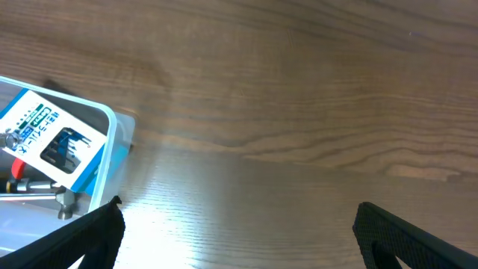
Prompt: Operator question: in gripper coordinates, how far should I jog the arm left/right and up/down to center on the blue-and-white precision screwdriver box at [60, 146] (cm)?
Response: 22.6 to the left and 7.0 down

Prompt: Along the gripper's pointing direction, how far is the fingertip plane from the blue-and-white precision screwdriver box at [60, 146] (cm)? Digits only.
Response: 19.8

